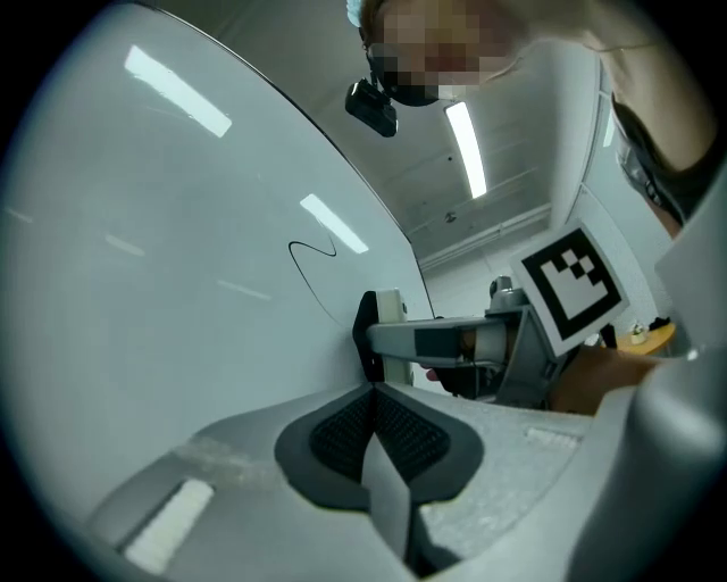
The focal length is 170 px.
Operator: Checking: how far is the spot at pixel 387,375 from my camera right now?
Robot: 13.5 centimetres
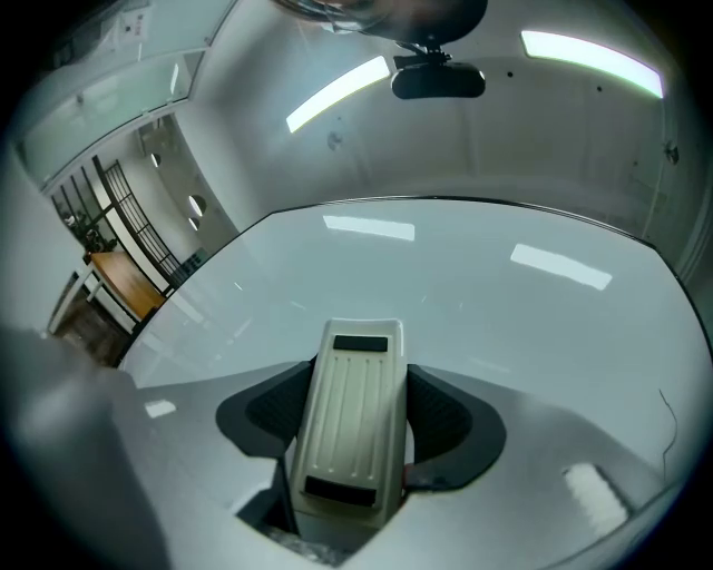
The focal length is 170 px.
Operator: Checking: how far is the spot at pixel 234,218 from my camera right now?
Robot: 204.8 centimetres
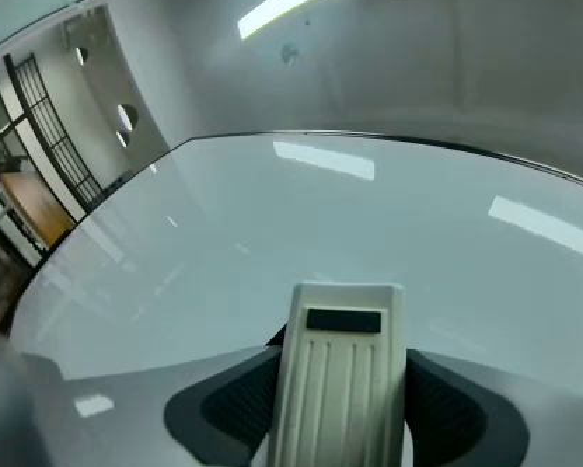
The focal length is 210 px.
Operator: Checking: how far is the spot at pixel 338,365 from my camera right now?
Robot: 7.3 centimetres
